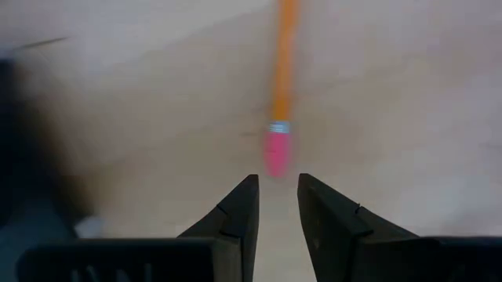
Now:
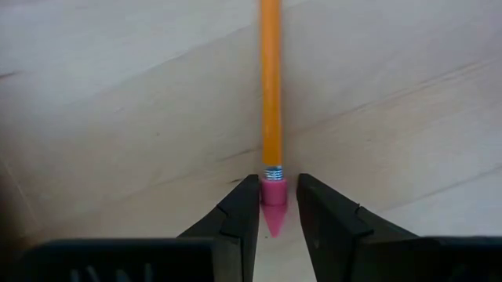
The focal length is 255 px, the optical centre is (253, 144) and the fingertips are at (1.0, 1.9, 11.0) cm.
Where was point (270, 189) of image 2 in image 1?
[279, 138]
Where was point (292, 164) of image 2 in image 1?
[297, 120]
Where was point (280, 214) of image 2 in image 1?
[284, 159]
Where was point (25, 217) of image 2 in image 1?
[74, 159]
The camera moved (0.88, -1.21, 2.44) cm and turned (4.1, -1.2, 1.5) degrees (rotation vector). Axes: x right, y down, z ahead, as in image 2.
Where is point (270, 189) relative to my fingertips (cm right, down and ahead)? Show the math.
In image 1: (279, 138)
Lens distortion: small
Without the rotation = (279, 138) rotated by (-4.1, 1.2, -1.5) degrees = (285, 156)
Disparity in y = 156 - 189 = -33 px
Pixels from centre = 156 - 144 = 12 px
Depth = (focal length * move down - pixels from centre * move ahead) / disparity = (255 * (-1.21) - 12 * 2.44) / (-33) = (-308.55 - 29.28) / (-33) = -337.83 / (-33) = 10.2 cm
Right of the camera = (x - centre x) * depth / focal length = (270 - 253) * 10.2 / 255 = 0.7 cm
Down from the camera = (y - centre y) * depth / focal length = (189 - 144) * 10.2 / 255 = 1.8 cm
From the fingertips = (right, down, depth) - fingertips = (0.7, 1.8, 10.2) - (1.0, 1.9, 11.0) = (-0.3, -0.1, -0.8) cm
Between the fingers? yes
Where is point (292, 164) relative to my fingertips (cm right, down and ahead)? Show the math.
In image 1: (297, 120)
Lens distortion: small
Without the rotation = (297, 120) rotated by (-4.1, 1.2, -1.5) degrees = (302, 137)
Disparity in y = 137 - 164 = -27 px
Pixels from centre = 137 - 144 = -7 px
Depth = (focal length * move down - pixels from centre * move ahead) / disparity = (255 * (-1.21) - (-7) * 2.44) / (-27) = (-308.55 - (-17.08)) / (-27) = -291.47 / (-27) = 10.8 cm
Right of the camera = (x - centre x) * depth / focal length = (292 - 253) * 10.8 / 255 = 1.7 cm
Down from the camera = (y - centre y) * depth / focal length = (164 - 144) * 10.8 / 255 = 0.8 cm
From the fingertips = (right, down, depth) - fingertips = (1.7, 0.8, 10.8) - (1.0, 1.9, 11.0) = (0.7, -1.1, -0.2) cm
Between the fingers? maybe
